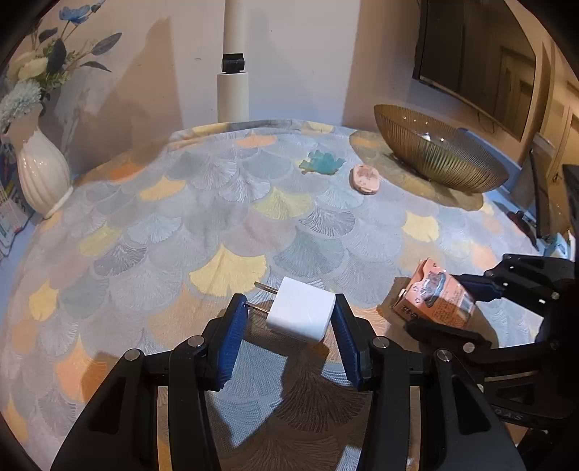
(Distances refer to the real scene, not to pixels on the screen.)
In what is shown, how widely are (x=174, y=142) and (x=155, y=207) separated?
0.434 feet

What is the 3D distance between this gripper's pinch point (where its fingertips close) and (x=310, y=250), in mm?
52

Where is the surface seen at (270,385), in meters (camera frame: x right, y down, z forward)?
(-0.009, 0.077, 0.102)

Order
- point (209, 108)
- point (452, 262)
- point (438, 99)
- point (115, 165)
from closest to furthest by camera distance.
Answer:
point (452, 262), point (115, 165), point (209, 108), point (438, 99)

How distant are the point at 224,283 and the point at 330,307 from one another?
0.249 ft

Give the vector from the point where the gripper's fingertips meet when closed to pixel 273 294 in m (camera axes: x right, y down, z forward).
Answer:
(-0.009, -0.001, 0.011)

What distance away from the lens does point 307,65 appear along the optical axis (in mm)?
315

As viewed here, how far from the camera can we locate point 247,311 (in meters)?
0.113

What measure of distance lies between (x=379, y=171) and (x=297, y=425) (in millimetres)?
289

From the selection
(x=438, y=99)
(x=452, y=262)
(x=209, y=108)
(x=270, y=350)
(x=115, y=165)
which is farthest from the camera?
(x=438, y=99)

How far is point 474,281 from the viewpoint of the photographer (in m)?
0.113

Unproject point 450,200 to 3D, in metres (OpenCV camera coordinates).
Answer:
(0.223, -0.057, 0.241)

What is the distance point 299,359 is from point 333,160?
219 millimetres

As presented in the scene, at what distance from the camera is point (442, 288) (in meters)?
0.119

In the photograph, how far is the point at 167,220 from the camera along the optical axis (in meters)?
0.183

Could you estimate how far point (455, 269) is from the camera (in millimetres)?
163

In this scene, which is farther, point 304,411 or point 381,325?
point 381,325

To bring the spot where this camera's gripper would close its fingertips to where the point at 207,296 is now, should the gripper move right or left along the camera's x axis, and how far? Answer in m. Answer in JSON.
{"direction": "left", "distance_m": 0.051}

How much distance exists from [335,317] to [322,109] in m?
0.425

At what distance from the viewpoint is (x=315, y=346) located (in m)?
0.119

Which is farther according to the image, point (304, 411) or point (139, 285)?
point (139, 285)

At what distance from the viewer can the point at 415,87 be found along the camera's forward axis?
389mm

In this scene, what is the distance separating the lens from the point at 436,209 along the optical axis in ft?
0.728

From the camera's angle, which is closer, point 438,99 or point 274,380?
point 274,380

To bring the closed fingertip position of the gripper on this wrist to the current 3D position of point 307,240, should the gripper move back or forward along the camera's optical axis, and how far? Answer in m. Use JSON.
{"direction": "forward", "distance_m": 0.046}

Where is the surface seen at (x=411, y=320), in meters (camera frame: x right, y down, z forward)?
(0.081, 0.050, 0.121)

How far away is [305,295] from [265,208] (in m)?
0.116
